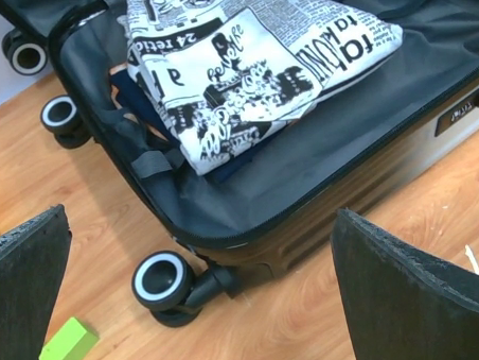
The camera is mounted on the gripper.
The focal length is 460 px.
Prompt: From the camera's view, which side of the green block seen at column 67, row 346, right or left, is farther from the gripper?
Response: left

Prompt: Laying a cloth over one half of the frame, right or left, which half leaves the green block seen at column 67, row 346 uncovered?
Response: right

